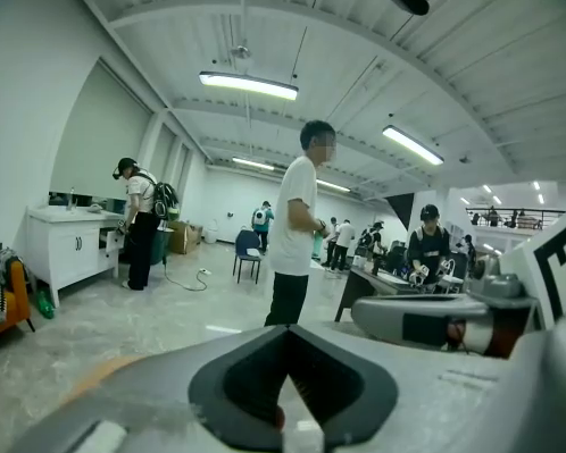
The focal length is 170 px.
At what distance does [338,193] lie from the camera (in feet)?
14.66

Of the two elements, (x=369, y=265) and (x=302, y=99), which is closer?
(x=369, y=265)

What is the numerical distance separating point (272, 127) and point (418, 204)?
11.528ft

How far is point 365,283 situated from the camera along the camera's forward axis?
1593 mm

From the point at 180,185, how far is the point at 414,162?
5063mm

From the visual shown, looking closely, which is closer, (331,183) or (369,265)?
(369,265)

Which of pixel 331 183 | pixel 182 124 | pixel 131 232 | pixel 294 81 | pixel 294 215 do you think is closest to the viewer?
pixel 294 215

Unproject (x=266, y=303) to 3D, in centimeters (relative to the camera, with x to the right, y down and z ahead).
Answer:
(-19.6, 92.1, 190.8)

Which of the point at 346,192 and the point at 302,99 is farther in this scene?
the point at 346,192

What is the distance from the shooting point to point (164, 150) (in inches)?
111.97

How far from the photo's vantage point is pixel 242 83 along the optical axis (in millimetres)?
1511

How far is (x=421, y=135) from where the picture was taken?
1.93m

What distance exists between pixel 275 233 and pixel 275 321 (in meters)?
0.52

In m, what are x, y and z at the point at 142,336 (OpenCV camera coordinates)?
(-1.004, 0.771, 0.866)

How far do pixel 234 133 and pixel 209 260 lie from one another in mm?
2678

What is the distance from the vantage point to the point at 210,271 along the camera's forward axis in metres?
2.51

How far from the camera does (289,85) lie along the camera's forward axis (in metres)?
1.51

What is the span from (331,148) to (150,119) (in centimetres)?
307.1

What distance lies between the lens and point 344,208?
4.52 metres

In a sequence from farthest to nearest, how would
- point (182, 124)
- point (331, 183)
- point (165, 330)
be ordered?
point (331, 183) → point (182, 124) → point (165, 330)

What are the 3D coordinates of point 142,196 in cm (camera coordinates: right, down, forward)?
(-132.2, -29.8, 134.5)

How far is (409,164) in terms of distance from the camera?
2808mm

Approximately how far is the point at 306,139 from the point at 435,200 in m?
3.31
